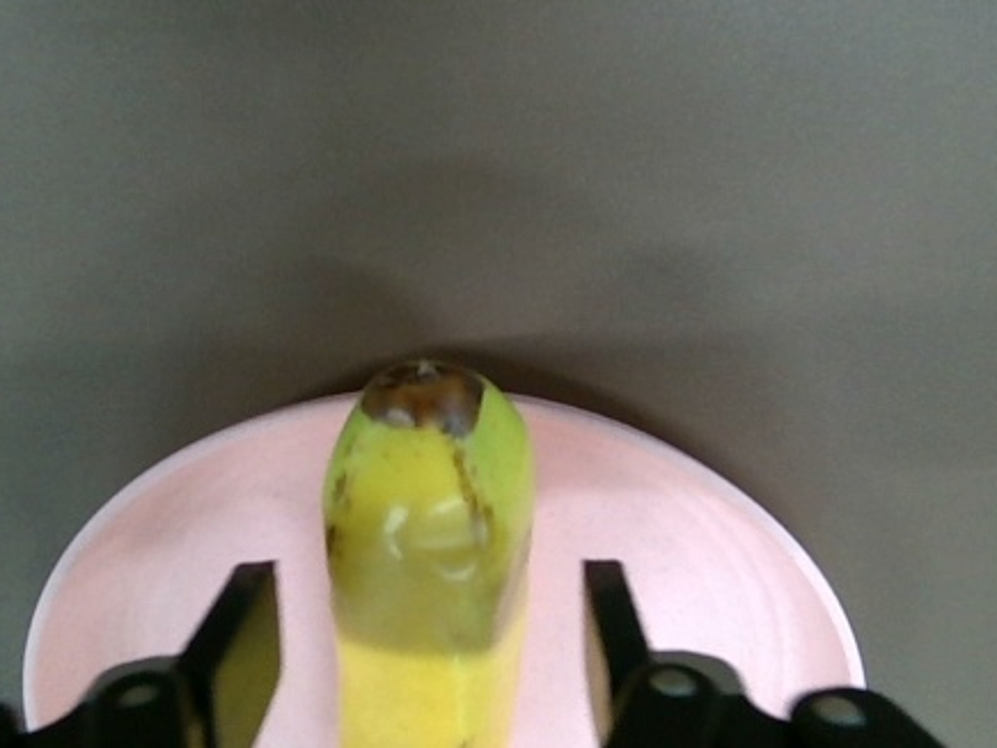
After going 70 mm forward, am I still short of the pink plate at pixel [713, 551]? Nope.
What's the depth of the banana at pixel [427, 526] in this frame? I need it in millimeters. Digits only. 126
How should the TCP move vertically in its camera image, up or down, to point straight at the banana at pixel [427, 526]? up
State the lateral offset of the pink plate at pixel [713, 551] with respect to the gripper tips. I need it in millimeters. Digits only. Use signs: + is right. 62
